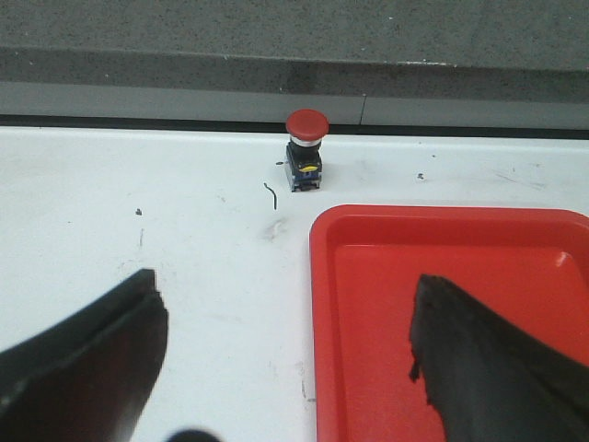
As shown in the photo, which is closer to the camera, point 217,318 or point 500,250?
point 217,318

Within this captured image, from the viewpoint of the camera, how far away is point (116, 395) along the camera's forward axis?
0.08 m

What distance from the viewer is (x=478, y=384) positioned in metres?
0.08

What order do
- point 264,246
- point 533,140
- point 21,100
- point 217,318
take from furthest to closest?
point 533,140 → point 21,100 → point 264,246 → point 217,318

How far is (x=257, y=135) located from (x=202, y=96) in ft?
0.23

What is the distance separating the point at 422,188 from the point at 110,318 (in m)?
0.41

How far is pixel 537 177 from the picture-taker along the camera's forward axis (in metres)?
0.48

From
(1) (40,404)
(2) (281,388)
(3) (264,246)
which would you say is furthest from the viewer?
(3) (264,246)

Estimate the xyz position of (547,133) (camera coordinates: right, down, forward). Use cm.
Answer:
(28.8, -7.6, 52.1)

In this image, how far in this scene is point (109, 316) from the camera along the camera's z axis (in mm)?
84

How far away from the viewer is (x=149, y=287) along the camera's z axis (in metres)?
0.10

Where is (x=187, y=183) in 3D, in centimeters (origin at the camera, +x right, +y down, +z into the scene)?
(-10.7, -1.7, 44.9)

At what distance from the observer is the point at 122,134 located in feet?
1.60

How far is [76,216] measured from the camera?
417 mm

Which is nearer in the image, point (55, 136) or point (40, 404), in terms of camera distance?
point (40, 404)

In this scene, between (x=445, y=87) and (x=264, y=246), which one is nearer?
(x=264, y=246)

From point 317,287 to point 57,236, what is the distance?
237mm

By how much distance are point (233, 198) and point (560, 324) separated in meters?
0.30

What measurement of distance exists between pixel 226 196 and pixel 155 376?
34.8 cm

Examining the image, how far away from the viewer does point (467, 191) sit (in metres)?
0.46

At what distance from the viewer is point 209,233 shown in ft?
1.35

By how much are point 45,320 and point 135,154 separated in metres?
0.19

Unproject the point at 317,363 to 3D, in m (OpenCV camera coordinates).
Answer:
(0.015, 0.113, 0.314)
